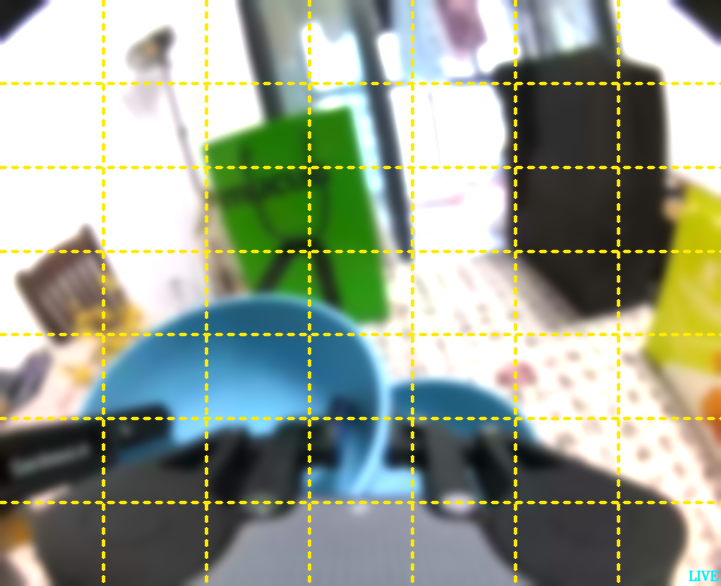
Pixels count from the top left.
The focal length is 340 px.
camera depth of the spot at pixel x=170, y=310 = 153.3cm.
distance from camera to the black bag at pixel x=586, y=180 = 30.6cm.
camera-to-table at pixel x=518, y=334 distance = 38.3cm.
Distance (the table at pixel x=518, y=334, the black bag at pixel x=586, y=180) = 21.2cm.
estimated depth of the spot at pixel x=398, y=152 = 179.1cm.
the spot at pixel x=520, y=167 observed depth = 45.2cm.
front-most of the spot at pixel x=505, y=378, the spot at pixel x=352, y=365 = The spot at pixel x=352, y=365.
